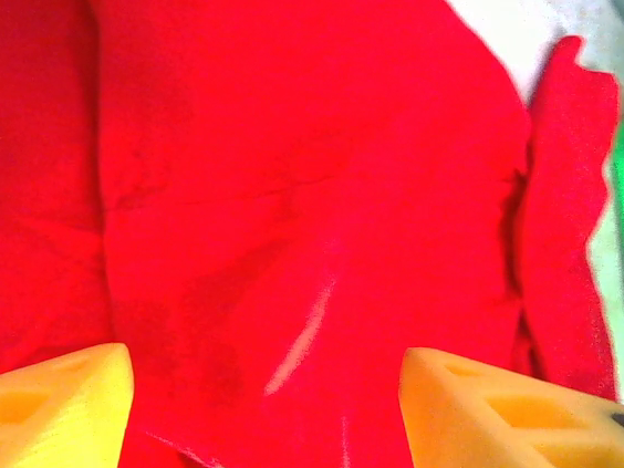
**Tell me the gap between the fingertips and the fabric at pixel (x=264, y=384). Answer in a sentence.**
The separation between the fingertips and the fabric at pixel (x=264, y=384) measures 8.9 centimeters.

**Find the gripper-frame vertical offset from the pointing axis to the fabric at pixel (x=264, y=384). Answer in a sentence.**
The up/down move of the end effector in its own frame that lines it up with the fabric at pixel (x=264, y=384) is 6.8 centimeters down.

